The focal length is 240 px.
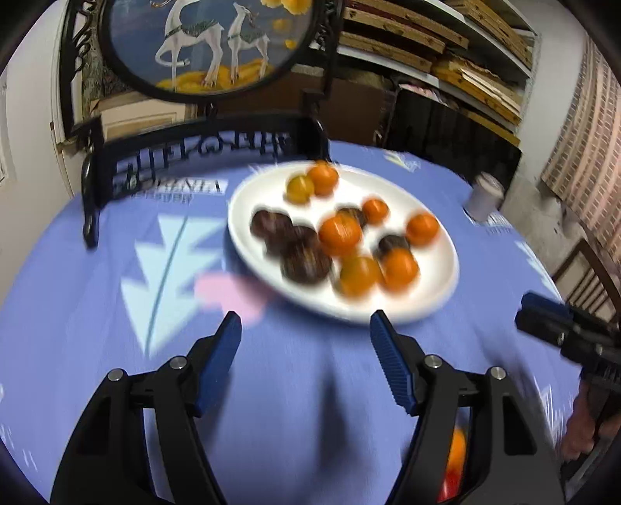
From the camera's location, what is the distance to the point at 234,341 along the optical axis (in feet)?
0.352

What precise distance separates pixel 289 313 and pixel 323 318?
0.093 ft

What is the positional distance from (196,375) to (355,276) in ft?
0.467

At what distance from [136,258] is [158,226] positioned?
5.2 centimetres

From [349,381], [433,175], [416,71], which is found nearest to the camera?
[349,381]

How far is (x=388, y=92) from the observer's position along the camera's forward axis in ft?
2.861

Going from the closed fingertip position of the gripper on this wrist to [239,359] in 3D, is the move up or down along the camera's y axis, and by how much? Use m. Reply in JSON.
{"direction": "down", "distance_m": 0.042}

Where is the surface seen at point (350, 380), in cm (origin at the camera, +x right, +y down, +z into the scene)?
(3.2, 9.4, 15.8)

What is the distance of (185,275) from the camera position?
19.7 cm

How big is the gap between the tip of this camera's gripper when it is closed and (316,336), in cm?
5.9

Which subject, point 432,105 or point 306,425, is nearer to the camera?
point 306,425

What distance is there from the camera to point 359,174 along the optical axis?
33.6cm

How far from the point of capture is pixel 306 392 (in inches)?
5.77

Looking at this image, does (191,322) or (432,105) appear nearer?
(191,322)

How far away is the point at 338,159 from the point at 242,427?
45.6 cm

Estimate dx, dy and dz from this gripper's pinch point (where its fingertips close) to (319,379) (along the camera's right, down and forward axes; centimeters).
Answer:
(0.9, 5.6, 2.5)

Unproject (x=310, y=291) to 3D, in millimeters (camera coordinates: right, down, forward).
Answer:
(2, 32, 198)

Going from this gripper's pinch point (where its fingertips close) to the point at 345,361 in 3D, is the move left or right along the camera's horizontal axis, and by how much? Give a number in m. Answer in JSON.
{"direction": "right", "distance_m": 0.029}

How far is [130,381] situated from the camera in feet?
0.202

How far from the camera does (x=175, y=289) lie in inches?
7.27

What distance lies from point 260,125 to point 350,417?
1.221 feet

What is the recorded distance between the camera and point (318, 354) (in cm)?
16.9

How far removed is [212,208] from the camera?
10.72 inches

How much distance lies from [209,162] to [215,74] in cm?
13.5

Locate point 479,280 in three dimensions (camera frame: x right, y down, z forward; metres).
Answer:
(0.238, 0.037, 0.266)

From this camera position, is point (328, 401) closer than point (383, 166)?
Yes

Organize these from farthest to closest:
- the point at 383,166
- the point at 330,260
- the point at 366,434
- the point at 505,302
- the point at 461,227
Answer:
the point at 383,166
the point at 461,227
the point at 505,302
the point at 330,260
the point at 366,434
